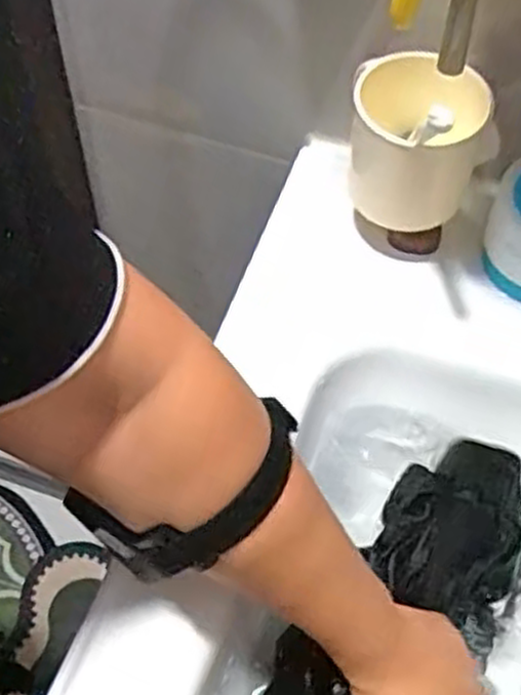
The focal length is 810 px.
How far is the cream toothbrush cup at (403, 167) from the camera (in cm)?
53.6
